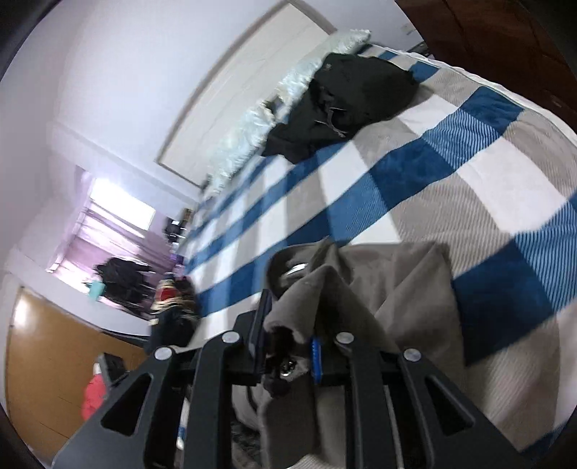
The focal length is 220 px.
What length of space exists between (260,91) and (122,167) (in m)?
1.631

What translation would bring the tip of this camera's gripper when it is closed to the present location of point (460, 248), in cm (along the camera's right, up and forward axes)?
(24.1, 2.3, 11.5)

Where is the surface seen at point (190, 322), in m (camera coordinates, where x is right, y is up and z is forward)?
(-0.417, -0.350, 0.810)

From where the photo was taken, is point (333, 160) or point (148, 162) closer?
point (333, 160)

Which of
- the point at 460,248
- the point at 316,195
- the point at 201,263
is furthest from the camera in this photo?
the point at 201,263

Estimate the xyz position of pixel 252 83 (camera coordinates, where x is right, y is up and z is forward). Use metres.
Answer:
(-0.278, 1.139, 1.299)

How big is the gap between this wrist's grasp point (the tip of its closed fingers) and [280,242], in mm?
523

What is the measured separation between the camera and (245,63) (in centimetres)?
117.0

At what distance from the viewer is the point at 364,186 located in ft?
1.539

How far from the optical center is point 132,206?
361.3cm

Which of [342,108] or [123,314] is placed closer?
[342,108]

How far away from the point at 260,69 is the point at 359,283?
1.590 metres

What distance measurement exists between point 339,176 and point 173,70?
1.631 meters

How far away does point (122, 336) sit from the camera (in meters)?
1.770

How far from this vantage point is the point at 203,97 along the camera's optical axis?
133.2cm

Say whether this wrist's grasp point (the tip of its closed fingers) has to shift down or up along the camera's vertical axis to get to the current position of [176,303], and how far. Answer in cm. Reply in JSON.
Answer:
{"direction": "down", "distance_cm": 24.2}

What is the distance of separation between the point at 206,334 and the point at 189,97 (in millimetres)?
1639

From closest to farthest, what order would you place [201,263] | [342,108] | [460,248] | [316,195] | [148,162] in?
1. [460,248]
2. [342,108]
3. [316,195]
4. [201,263]
5. [148,162]

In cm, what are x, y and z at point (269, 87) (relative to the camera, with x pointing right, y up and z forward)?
(-15.5, 111.2, 133.5)

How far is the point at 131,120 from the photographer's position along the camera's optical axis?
1.369 metres

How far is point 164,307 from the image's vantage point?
2.634 feet

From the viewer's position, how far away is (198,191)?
209.0 centimetres

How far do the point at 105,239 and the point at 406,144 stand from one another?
4.958 m

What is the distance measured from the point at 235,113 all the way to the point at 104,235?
392.0 cm

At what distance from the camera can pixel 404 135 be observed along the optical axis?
429 millimetres

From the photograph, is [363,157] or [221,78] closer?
[363,157]

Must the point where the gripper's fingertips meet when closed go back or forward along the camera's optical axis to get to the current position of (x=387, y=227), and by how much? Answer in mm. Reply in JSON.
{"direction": "forward", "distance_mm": 246}
